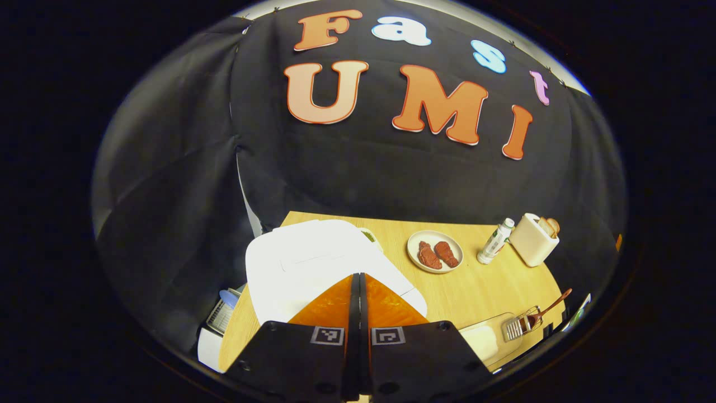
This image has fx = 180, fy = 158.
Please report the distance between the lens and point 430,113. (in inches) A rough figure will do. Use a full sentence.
The picture puts point 430,113 at a depth of 20in.
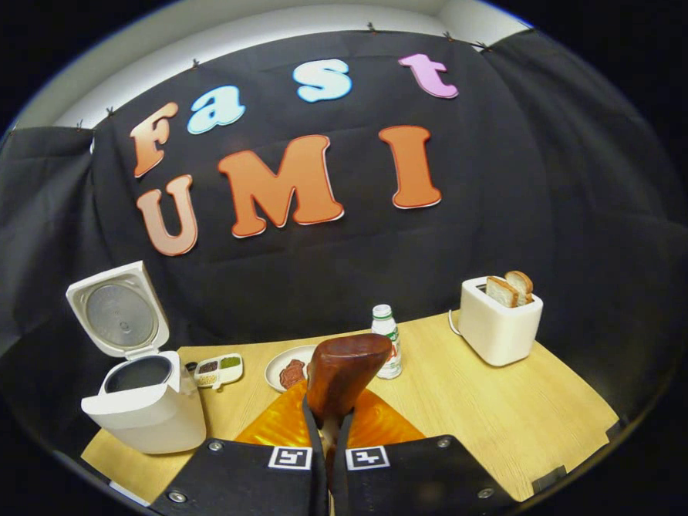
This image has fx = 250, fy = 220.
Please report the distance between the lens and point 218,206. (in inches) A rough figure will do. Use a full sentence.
The picture puts point 218,206 at a depth of 29in.
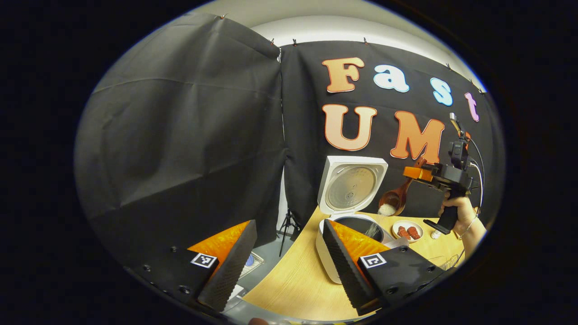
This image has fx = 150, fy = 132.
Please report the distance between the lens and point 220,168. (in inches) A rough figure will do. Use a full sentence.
The picture puts point 220,168 at a depth of 22in.
